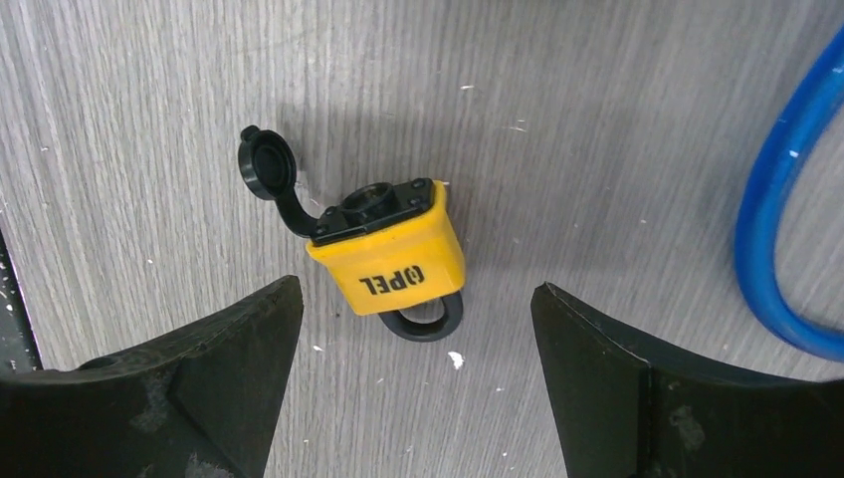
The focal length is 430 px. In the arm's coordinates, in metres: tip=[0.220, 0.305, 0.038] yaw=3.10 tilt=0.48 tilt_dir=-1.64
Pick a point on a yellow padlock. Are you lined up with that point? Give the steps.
Yellow padlock: pixel (385, 246)
Spot straight below the gripper: (415, 288)
Error right in the image: about -0.010 m
Error up in the image: about 0.018 m
Image right, in the arm's axes = (cos(yaw), sin(yaw)) = (cos(3.10), sin(3.10)) = (-0.999, 0.042)
Image up, in the arm's axes = (-sin(yaw), cos(yaw)) = (-0.042, -0.999)
Move = error right * image right + error up * image up = -0.010 * (-0.999, 0.042) + 0.018 * (-0.042, -0.999) = (0.009, -0.018) m
Goal = tip + move = (0.220, 0.305) + (0.009, -0.018) = (0.229, 0.287) m
Distance to move = sqrt(0.009^2 + (-0.018)^2) = 0.02012 m
Lined up (within 0.02 m)? 0.02012 >= 0.02, so no
